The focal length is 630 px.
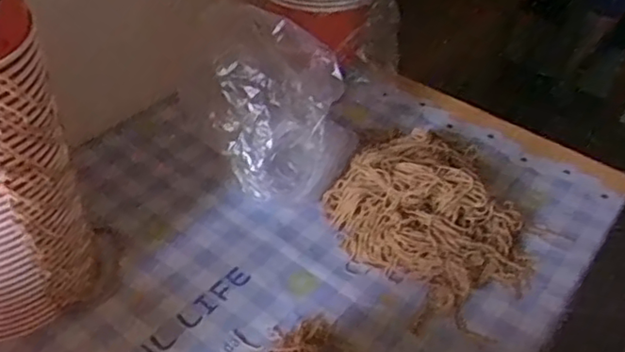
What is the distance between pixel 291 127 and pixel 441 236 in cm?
20.3

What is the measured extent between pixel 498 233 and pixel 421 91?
34.3 centimetres

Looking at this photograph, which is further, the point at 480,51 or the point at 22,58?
the point at 480,51

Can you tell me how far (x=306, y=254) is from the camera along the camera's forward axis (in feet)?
2.324

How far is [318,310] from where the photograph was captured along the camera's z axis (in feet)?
2.134

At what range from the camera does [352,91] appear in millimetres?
961

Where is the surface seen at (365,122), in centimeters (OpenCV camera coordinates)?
(7.8, -7.9, 93.0)

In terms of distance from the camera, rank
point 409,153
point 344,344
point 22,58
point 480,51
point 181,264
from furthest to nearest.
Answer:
point 480,51 → point 409,153 → point 181,264 → point 344,344 → point 22,58

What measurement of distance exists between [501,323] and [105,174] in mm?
489

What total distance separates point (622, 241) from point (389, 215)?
0.259 m

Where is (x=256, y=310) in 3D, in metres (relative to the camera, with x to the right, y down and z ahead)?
(-0.057, 0.136, 0.642)

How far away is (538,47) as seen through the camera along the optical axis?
113.1 cm

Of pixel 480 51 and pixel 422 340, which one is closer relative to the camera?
pixel 422 340

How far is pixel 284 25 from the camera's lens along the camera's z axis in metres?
0.722

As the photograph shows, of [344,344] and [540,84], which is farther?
[540,84]

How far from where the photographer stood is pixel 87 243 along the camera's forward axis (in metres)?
0.633

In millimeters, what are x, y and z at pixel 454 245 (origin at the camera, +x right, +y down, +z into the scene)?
(154, 75, 680)

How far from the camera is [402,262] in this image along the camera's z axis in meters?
0.676

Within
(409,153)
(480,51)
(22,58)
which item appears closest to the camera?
(22,58)

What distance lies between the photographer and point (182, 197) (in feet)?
2.506

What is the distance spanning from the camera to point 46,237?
1.796 ft

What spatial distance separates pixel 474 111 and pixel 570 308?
40.1cm

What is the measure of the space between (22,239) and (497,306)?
1.530 feet
